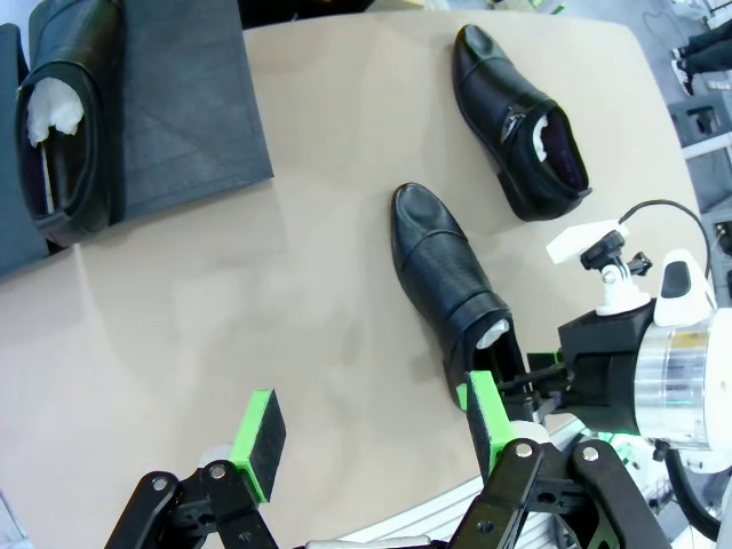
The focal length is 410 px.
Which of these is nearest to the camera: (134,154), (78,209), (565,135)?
(78,209)

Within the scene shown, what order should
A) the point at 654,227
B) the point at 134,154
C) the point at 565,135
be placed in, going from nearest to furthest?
1. the point at 134,154
2. the point at 565,135
3. the point at 654,227

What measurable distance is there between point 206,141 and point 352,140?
171 millimetres

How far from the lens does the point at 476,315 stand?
37.9cm

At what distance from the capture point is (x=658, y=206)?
1.914ft

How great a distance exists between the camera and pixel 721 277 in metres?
1.947

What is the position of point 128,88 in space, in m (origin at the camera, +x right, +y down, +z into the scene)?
(-0.216, -0.173, 0.303)

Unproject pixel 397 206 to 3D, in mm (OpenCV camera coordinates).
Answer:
(31, -79, 434)

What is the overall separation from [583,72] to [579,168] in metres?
0.266

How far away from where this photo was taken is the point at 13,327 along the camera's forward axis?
33.9 centimetres

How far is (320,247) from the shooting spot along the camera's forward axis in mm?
435

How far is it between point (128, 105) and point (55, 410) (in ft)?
1.077

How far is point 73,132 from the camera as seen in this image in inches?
10.27

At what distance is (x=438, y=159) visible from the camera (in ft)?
1.557

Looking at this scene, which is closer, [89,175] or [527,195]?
[89,175]

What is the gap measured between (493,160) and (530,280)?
15.9 centimetres

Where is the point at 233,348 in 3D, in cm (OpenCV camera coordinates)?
(-13.8, 6.9, 40.7)

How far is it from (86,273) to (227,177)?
7.51 inches

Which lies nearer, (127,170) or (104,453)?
(127,170)

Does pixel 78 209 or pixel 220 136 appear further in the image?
pixel 220 136

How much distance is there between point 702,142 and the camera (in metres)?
1.678

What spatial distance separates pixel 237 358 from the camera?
40.7 centimetres

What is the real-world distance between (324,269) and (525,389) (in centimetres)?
23.5
